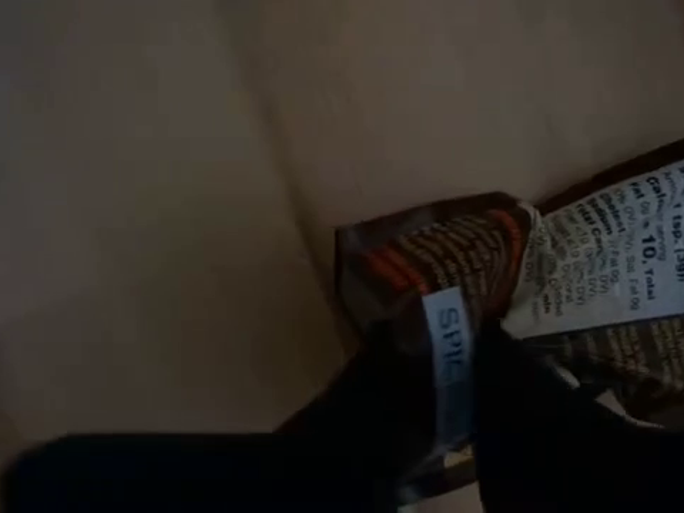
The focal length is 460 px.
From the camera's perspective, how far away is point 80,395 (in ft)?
0.348

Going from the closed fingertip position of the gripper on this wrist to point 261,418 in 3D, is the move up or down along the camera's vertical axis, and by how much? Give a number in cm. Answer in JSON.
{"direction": "down", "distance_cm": 1.9}

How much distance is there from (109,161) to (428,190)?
74 millimetres

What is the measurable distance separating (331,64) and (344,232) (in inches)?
1.61

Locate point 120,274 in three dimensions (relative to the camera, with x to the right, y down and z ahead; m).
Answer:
(-0.049, 0.004, 0.107)

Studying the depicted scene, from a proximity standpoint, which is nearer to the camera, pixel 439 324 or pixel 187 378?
pixel 439 324

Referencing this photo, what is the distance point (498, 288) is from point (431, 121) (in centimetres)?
4.7

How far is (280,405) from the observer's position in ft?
0.371

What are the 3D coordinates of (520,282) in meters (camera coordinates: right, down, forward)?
(0.041, 0.006, 0.102)

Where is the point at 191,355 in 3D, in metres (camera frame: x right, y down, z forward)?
(-0.034, 0.023, 0.110)

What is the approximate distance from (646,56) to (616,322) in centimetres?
8.0

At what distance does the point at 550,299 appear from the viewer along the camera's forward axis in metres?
0.102

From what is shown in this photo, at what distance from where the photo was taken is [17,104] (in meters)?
0.104

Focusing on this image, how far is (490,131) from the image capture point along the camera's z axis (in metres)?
0.118

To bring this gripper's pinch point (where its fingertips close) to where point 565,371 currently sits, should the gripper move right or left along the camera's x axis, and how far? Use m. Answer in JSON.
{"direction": "right", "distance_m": 0.030}

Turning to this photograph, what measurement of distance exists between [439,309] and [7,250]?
91mm

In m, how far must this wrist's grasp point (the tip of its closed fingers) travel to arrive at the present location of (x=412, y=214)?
0.031

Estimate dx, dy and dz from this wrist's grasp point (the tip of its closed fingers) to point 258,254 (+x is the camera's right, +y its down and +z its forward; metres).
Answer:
(-0.041, -0.021, 0.004)

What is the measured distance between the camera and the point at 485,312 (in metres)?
0.094

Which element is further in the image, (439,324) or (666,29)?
(666,29)

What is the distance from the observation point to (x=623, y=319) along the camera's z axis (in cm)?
10.0

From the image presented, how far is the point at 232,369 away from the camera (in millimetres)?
111

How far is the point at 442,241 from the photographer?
3.93 inches

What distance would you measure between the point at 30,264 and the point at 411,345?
0.271 ft
